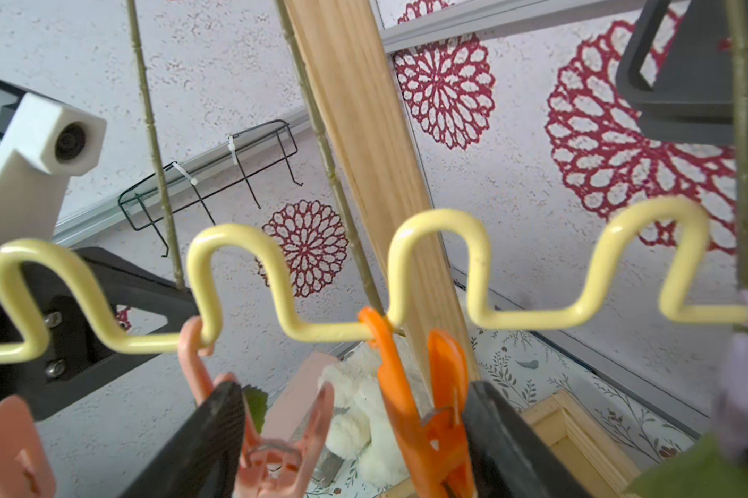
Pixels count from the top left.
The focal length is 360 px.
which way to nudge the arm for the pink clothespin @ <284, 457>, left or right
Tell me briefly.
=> Left, judging by the image.
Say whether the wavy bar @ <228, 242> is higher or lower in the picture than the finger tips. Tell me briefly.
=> The wavy bar @ <228, 242> is higher in the picture.
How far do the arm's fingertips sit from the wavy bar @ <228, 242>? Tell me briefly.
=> It measures 0.053 metres.
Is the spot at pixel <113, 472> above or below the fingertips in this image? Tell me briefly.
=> In the image, the spot at pixel <113, 472> is below the fingertips.
